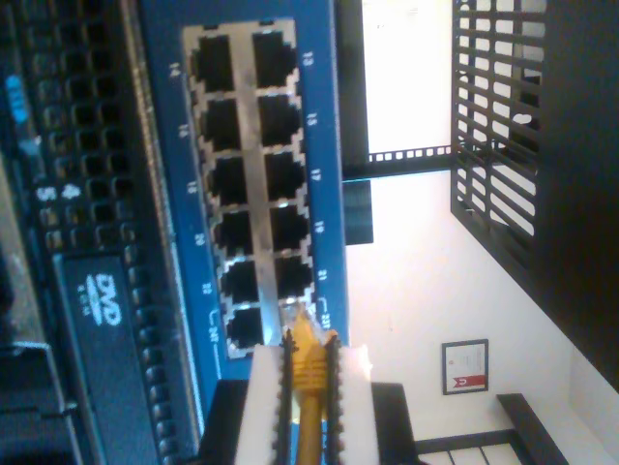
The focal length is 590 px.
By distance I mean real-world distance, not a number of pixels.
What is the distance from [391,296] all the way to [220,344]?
308.5cm

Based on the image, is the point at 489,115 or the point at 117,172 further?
the point at 489,115

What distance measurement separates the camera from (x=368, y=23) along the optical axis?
2586 mm

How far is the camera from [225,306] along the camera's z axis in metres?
0.162

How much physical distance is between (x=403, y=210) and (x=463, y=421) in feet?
5.501

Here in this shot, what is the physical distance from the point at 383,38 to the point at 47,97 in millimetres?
2626

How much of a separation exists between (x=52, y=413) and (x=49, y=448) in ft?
0.038

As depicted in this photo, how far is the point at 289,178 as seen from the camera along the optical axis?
15.2 centimetres

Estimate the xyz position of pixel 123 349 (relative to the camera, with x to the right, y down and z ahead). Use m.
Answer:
(-0.049, 0.030, 0.151)

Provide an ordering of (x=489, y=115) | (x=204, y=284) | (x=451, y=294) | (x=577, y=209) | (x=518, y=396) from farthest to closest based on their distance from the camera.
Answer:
(x=518, y=396) → (x=451, y=294) → (x=489, y=115) → (x=577, y=209) → (x=204, y=284)

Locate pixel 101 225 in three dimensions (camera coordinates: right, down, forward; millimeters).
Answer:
(-51, -1, 140)

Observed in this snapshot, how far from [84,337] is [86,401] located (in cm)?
1.9

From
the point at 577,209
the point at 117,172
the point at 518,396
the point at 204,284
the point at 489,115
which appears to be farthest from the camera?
the point at 518,396

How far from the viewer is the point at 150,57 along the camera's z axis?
13.8 cm

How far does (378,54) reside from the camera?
262.1 centimetres

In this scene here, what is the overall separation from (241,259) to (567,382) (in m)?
4.112

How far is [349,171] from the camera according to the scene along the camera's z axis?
91.1 cm

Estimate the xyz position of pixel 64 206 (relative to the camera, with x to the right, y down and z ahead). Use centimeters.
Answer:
(-5.9, -0.5, 13.8)

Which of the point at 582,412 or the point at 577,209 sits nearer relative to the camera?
the point at 577,209

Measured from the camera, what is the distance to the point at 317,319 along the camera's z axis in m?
0.166

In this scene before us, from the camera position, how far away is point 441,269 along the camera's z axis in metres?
3.151

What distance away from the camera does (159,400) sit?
0.516ft
